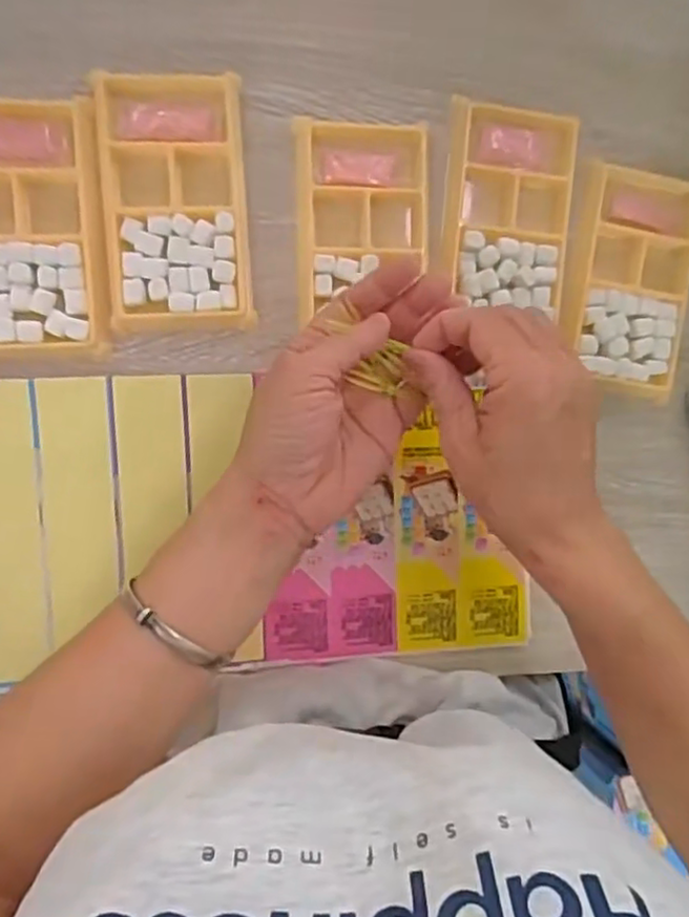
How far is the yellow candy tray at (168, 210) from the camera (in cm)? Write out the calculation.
Edge pixels: (164, 75), (181, 327)
Actual span ≈ 13.9 cm
Span in pixels = sqrt((181 - 164)^2 + (327 - 75)^2) = 253 px
Focal length ≈ 700 px
Distance = focal length * actual span / span in pixels = 700 * 13.9 / 253 = 38.5 cm
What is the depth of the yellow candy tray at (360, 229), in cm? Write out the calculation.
Edge pixels: (305, 117), (305, 322)
Actual span ≈ 11.8 cm
Span in pixels = 322 - 117 = 205 px
Distance = focal length * actual span / span in pixels = 700 * 11.8 / 205 = 40.3 cm
